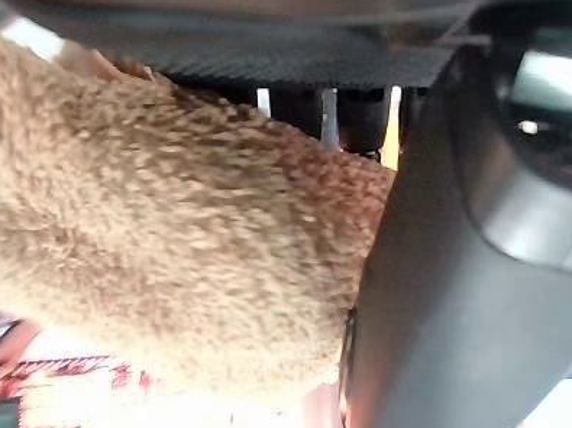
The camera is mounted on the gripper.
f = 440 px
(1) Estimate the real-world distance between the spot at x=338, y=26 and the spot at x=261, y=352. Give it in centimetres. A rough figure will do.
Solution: Looks like 8 centimetres.
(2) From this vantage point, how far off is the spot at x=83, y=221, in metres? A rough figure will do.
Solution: Maybe 0.11 metres.
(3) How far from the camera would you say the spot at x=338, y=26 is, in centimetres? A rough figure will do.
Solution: 6 centimetres.
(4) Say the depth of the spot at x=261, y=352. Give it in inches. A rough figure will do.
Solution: Maybe 4 inches.
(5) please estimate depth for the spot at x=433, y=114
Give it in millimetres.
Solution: Roughly 61 millimetres.
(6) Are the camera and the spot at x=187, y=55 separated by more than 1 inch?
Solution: Yes
